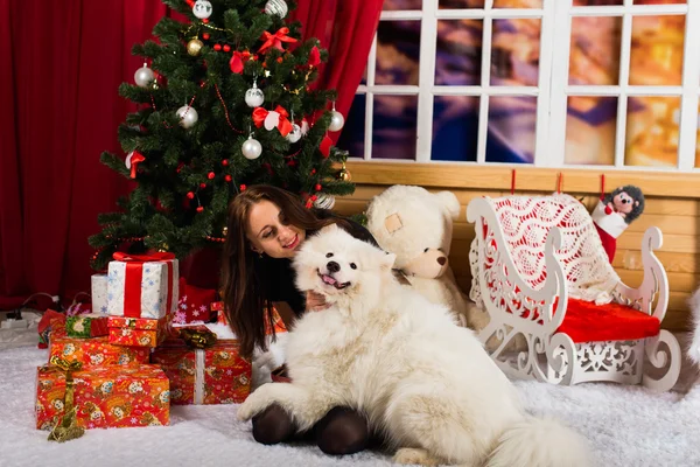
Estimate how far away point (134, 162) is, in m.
2.588
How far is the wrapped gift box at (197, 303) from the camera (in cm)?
295.7
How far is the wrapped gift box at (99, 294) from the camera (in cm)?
232.4
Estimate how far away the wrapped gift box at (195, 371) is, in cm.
207.6
